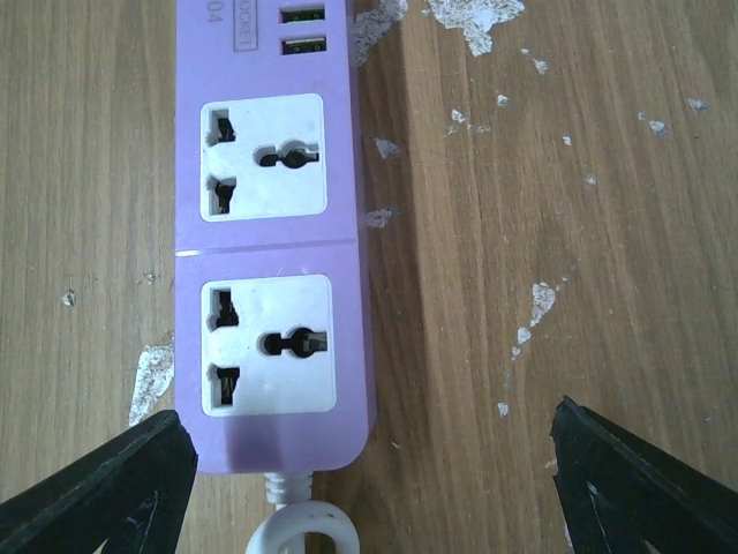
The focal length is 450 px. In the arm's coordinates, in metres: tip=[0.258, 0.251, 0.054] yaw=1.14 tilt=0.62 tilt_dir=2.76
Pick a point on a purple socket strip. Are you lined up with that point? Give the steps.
Purple socket strip: at (234, 43)
Where the gripper would land, going straight down: (375, 424)
Error right in the image ≈ -0.039 m
Error up in the image ≈ 0.104 m
Image right, in the arm's axes = (cos(yaw), sin(yaw)) = (cos(1.14), sin(1.14)) = (0.418, 0.909)
Image up, in the arm's axes = (-sin(yaw), cos(yaw)) = (-0.909, 0.418)
Move = error right * image right + error up * image up = -0.039 * (0.418, 0.909) + 0.104 * (-0.909, 0.418) = (-0.111, 0.008) m
Target = tip + move = (0.258, 0.251) + (-0.111, 0.008) = (0.147, 0.259) m
Length of the move = sqrt((-0.111)^2 + 0.008^2) = 0.111 m
Lined up (within 0.02 m)? 0.111 >= 0.02, so no
